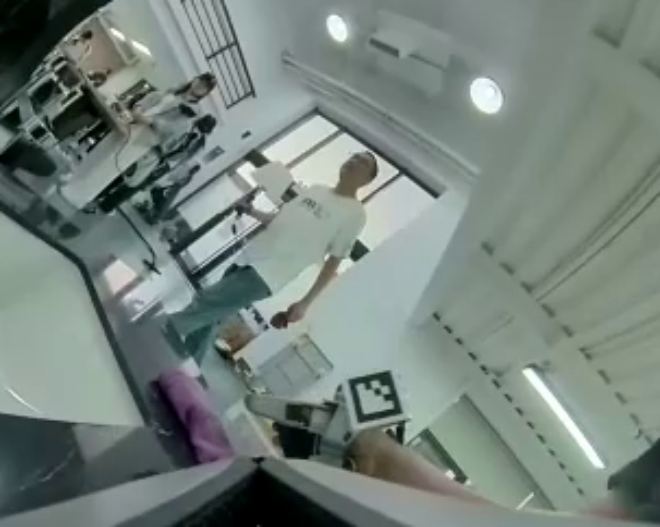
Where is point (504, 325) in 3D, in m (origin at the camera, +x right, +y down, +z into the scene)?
(1.816, 0.604, 3.295)

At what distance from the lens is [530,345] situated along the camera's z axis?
305.2 centimetres

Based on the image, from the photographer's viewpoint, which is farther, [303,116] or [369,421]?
[303,116]

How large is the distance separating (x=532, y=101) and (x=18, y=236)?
2093 mm

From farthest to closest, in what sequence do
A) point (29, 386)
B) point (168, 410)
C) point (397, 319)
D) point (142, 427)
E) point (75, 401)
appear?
point (397, 319) > point (168, 410) > point (142, 427) > point (75, 401) > point (29, 386)

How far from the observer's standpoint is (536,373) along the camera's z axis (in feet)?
8.680

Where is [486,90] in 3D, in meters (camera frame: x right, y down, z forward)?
(2.271, -2.427, 4.380)

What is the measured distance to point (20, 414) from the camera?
14.9cm

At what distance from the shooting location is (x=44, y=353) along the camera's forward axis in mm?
223

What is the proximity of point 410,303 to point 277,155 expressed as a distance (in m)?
3.821

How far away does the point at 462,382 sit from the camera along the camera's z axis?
4145 mm

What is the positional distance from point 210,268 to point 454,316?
385.5 cm

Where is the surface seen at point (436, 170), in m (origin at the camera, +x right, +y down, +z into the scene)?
(1.742, -1.491, 5.330)

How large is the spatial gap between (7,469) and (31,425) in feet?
0.149

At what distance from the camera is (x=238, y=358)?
4.180 metres

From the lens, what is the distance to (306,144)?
637.9 centimetres

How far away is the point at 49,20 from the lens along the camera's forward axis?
49.9 cm

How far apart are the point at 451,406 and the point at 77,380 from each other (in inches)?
179.41

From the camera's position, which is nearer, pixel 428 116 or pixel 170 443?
pixel 170 443

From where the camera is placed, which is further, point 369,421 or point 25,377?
point 369,421

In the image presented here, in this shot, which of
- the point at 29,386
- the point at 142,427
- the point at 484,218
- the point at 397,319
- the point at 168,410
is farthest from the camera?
the point at 397,319

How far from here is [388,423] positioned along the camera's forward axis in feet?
1.118

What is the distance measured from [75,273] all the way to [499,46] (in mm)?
5231
